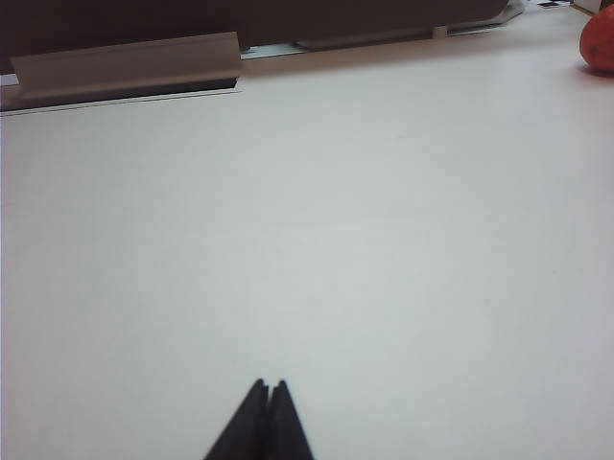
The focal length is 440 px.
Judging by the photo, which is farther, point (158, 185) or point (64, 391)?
point (158, 185)

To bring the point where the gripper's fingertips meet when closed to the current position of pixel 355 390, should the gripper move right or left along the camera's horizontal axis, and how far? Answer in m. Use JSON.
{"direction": "right", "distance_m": 0.031}

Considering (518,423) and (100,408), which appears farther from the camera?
(100,408)

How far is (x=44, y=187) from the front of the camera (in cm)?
44.8

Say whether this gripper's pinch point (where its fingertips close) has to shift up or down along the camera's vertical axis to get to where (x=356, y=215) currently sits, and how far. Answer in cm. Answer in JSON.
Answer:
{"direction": "up", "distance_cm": 4.8}

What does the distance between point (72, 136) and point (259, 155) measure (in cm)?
26.6

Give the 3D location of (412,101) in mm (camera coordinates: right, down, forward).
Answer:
(118, -152, 521)

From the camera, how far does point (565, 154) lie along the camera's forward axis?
0.389 metres

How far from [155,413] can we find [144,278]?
11.4 cm

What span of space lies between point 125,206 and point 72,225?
0.046 metres

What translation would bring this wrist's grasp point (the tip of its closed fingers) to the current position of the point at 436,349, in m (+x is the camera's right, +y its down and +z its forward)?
(0.078, 0.030, 0.146)

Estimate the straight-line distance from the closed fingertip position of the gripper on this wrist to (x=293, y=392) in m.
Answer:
0.144

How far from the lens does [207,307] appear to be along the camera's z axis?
28.7 cm

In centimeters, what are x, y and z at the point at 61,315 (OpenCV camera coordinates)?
(-16.9, 5.9, 29.5)

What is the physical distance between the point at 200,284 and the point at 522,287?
0.212 meters

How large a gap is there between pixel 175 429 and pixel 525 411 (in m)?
0.172

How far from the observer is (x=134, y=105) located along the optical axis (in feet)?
2.019

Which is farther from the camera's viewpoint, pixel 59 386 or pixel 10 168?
pixel 10 168

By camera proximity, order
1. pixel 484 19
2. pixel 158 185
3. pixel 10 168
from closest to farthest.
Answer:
pixel 158 185
pixel 10 168
pixel 484 19

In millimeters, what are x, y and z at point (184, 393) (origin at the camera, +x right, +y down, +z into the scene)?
(-69, 89, 238)

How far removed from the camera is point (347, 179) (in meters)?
0.396

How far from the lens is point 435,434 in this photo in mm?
205

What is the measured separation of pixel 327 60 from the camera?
2.236 ft

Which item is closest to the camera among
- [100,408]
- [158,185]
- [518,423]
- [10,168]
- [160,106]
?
[518,423]

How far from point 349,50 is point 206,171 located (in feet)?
1.315

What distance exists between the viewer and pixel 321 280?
29.5 cm

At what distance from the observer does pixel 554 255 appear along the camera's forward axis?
0.954ft
